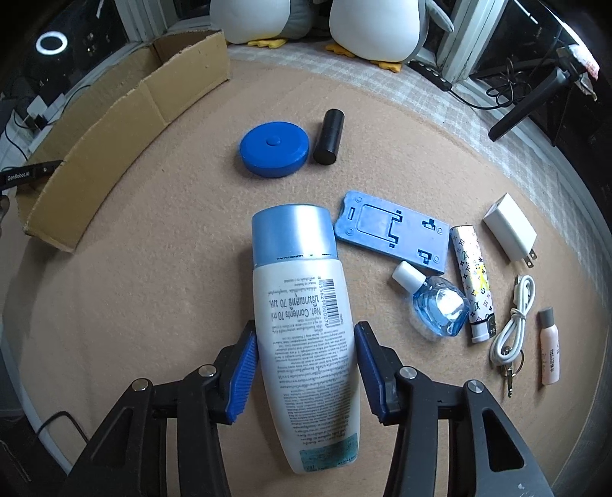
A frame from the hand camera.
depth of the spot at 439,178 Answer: Roughly 16.1 cm
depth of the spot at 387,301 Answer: Roughly 13.5 cm
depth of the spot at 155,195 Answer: Roughly 15.1 cm
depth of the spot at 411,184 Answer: Roughly 15.8 cm
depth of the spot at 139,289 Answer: Roughly 13.2 cm
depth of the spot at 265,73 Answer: Roughly 19.6 cm
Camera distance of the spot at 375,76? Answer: Roughly 20.4 cm
